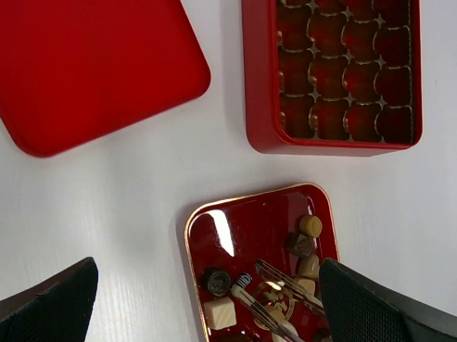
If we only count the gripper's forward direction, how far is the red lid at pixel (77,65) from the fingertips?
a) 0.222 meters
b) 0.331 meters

a

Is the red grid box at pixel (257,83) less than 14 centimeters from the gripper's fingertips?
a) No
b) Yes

a

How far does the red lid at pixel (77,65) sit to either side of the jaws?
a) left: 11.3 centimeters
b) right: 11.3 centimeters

a

